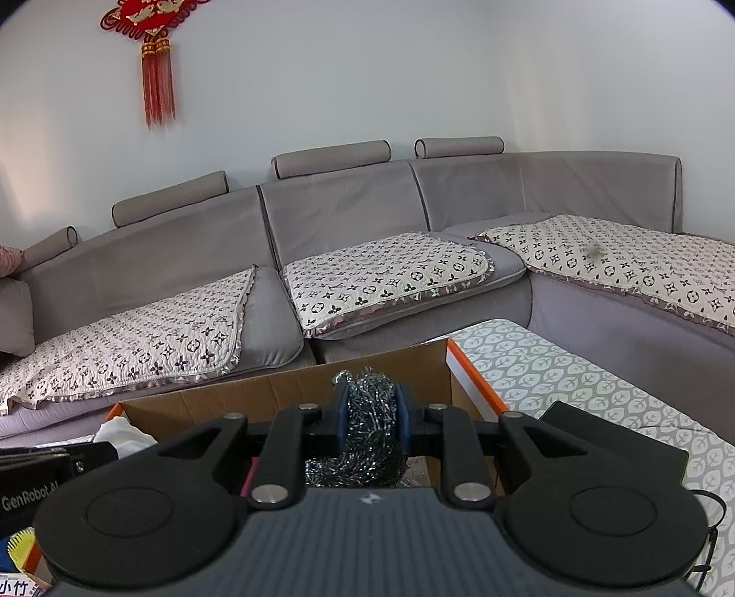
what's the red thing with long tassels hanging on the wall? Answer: a chinese knot decoration
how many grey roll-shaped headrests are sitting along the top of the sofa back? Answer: four
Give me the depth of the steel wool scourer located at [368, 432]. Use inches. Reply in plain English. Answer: Looks like 4.3 inches.
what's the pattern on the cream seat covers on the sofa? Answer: they have small dark flower and monogram-style motifs repeated all over.
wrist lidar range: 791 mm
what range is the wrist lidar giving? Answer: 791 mm
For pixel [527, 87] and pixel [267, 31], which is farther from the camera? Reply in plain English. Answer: I'd go with pixel [527, 87].
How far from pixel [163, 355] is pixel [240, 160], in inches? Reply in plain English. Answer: Estimated: 31.9 inches.
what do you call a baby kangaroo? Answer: a joey
